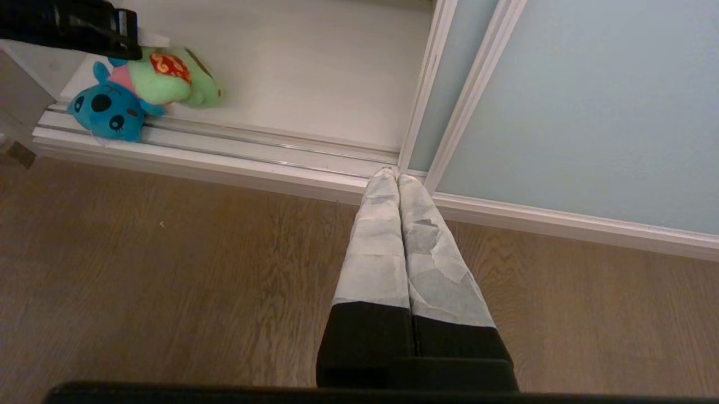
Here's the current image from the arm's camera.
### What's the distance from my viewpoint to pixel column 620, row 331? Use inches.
29.9 inches

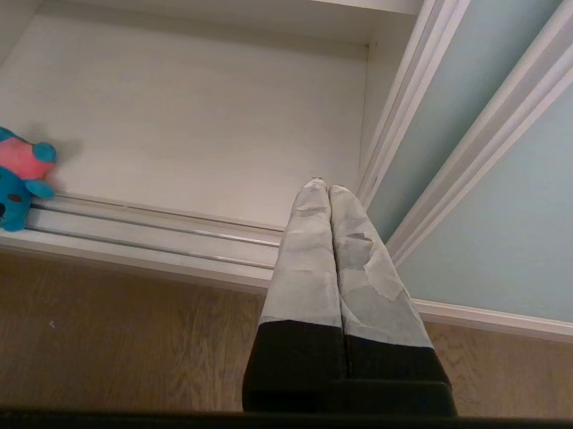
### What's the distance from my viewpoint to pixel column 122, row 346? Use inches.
27.6 inches

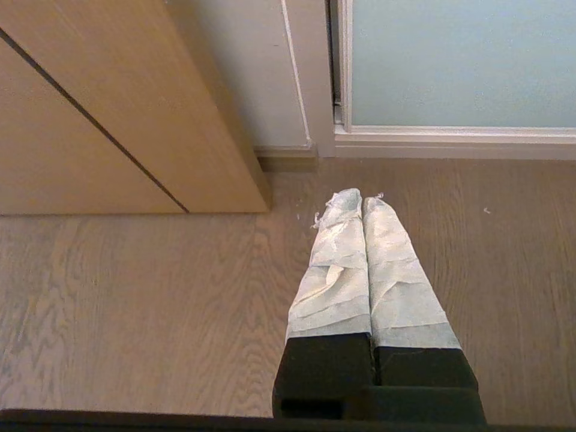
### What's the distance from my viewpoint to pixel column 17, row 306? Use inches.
31.3 inches

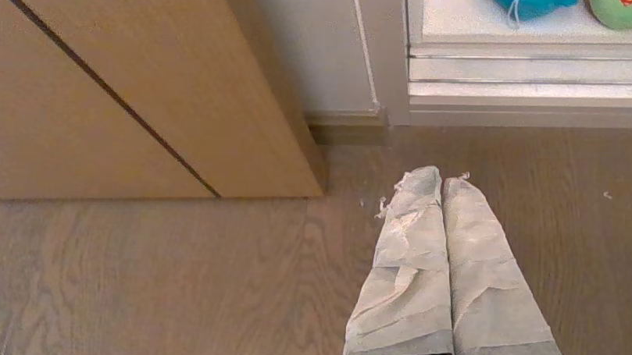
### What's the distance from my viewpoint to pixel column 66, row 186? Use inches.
31.6 inches

